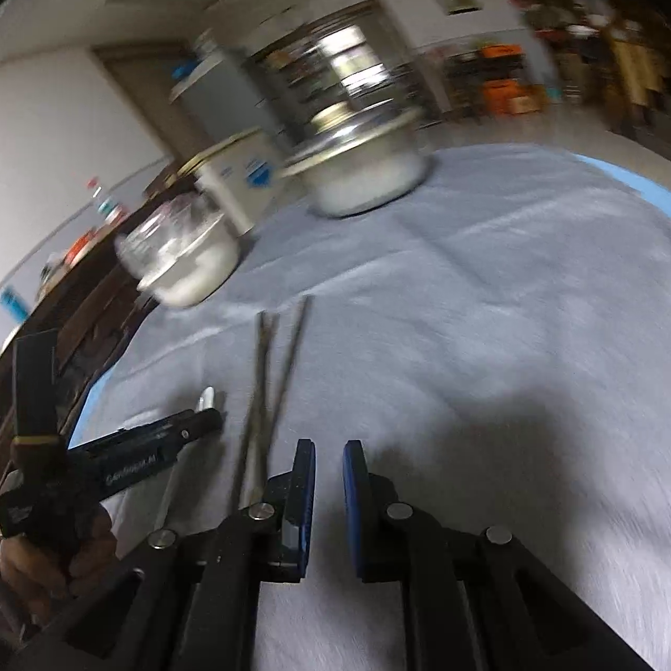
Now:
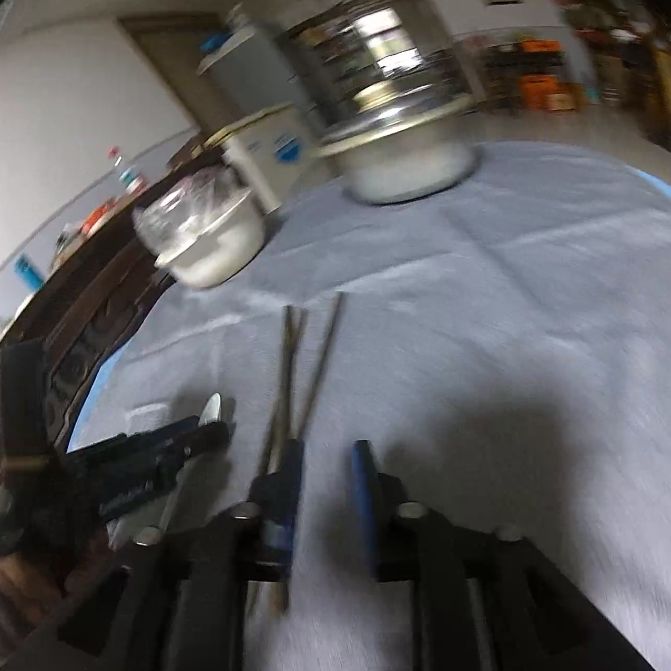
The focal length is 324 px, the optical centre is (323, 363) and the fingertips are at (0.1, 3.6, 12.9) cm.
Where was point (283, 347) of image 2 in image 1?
[258, 347]
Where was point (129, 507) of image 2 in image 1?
[134, 479]
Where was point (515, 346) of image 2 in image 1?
[457, 319]
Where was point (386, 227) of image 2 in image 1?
[345, 237]
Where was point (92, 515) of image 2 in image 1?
[100, 484]
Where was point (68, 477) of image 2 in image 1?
[73, 462]
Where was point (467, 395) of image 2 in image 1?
[420, 365]
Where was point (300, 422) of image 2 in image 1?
[275, 406]
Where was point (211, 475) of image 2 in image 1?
[207, 459]
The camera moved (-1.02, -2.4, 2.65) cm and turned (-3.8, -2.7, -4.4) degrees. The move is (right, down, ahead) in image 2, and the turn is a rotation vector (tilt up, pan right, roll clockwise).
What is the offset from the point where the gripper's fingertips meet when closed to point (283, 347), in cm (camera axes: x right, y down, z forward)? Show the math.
In image 1: (258, 347)
Lens distortion: small
With the camera's turn undone = (258, 347) rotated by (3.8, 2.7, 4.4) degrees = (276, 321)
Shift in y = 321 - 347 = -26 px
Pixels from centre = 321 - 363 = -42 px
Depth = (focal length · move down - pixels from centre · move ahead) / shift = (324 · (-2.4) - (-42) · 2.65) / (-26) = (-777.6 - (-111.3)) / (-26) = -666.3 / (-26) = 25.6 cm
Right of the camera = (x - centre x) · depth / focal length = (283 - 323) · 25.6 / 324 = -3.2 cm
Down from the camera = (y - centre y) · depth / focal length = (347 - 363) · 25.6 / 324 = -1.3 cm
Offset = (right, down, depth) - fingertips = (-3.2, -1.3, 25.6) - (0.1, 3.6, 12.9) = (-3.3, -4.9, 12.7) cm
Between the fingers? no
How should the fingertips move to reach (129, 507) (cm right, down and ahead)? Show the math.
In image 1: (134, 479)
Lens distortion: too large to triangulate
Estimated depth ≈ 13.0 cm
Right of the camera ≈ -9.8 cm
Down from the camera ≈ 7.3 cm
Offset = (right, down, depth) - fingertips = (-9.8, 7.3, 13.0) - (0.1, 3.6, 12.9) = (-9.9, 3.7, 0.1) cm
Between the fingers? no
